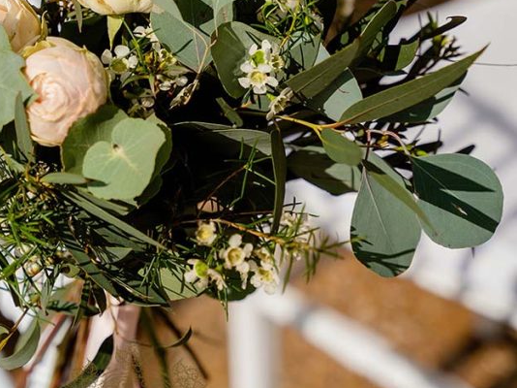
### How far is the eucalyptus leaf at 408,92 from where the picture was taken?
~66.8 cm

